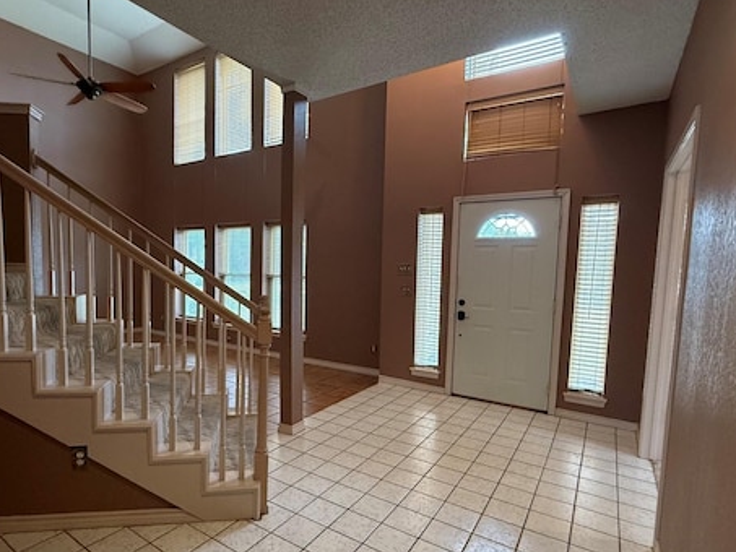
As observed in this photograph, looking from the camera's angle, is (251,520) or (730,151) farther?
(251,520)

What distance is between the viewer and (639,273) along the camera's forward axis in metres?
3.77

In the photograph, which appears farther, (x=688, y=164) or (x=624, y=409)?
(x=624, y=409)

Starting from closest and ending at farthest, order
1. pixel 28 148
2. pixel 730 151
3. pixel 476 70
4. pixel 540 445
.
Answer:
pixel 730 151 → pixel 28 148 → pixel 540 445 → pixel 476 70

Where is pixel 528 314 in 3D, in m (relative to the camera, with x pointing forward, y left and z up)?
(4.18, -1.51, -0.39)

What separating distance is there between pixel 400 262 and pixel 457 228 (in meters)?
0.76

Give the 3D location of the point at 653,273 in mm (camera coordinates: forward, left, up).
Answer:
(3678, -2283, 0)

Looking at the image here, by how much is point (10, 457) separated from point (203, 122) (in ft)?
20.0

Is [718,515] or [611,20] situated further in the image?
[611,20]

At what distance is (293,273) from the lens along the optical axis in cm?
332

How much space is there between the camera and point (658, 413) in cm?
328

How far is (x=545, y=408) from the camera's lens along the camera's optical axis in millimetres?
4126

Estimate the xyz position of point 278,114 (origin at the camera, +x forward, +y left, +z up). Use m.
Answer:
(6.11, 1.38, 2.38)

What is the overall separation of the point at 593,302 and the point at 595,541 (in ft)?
7.26

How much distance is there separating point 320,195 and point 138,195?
401 cm

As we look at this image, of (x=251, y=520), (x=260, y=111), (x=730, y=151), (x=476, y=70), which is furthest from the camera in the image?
(x=260, y=111)

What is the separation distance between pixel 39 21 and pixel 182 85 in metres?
2.07

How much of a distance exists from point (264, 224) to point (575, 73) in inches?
171

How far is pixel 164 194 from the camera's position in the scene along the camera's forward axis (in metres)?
7.15

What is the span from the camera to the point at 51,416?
1777mm

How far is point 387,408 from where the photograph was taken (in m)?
4.11

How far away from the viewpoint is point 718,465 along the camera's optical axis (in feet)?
3.98

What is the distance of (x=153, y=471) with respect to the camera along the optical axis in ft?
6.43
